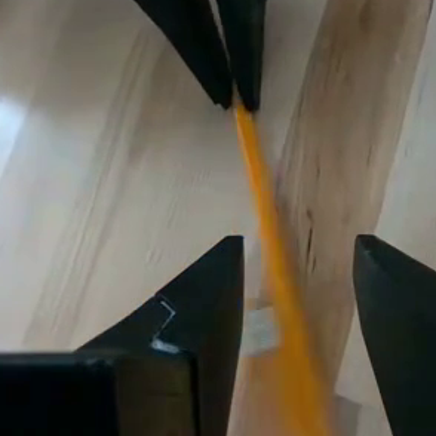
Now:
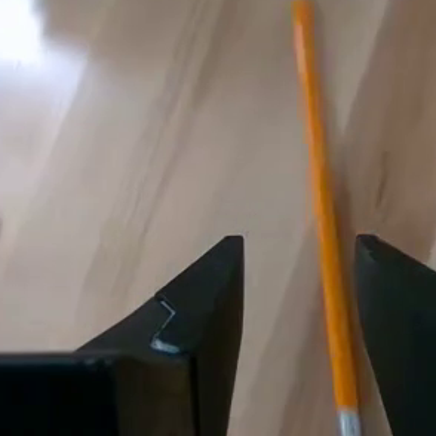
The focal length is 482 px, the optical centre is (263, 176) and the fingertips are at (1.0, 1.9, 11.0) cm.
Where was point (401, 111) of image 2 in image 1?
[326, 163]
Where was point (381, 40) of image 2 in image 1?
[306, 94]
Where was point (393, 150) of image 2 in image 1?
[315, 207]
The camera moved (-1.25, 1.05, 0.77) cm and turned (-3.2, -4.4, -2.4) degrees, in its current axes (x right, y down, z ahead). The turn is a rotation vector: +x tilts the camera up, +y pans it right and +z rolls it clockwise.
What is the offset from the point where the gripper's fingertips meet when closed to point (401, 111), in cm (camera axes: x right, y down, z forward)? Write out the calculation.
Same point in image 1: (326, 163)
Lens distortion: small
Without the rotation = (326, 163) rotated by (3.2, 4.4, 2.4) degrees = (365, 139)
Parallax in x = 365 - 401 = -36 px
Pixels from centre = 365 - 263 = 102 px
Depth = (focal length · move right - pixels from centre · move ahead) / parallax = (482 · (-1.25) - 102 · 0.77) / (-36) = (-602.5 - 78.54) / (-36) = -681.04 / (-36) = 18.9 cm
Right of the camera = (x - centre x) · depth / focal length = (401 - 263) · 18.9 / 482 = 5.4 cm
Down from the camera = (y - centre y) · depth / focal length = (111 - 176) · 18.9 / 482 = -2.5 cm
Offset = (right, down, depth) - fingertips = (5.4, -2.5, 18.9) - (1.0, 1.9, 11.0) = (4.4, -4.4, 7.9) cm
Would the fingertips close on that exact spot? no
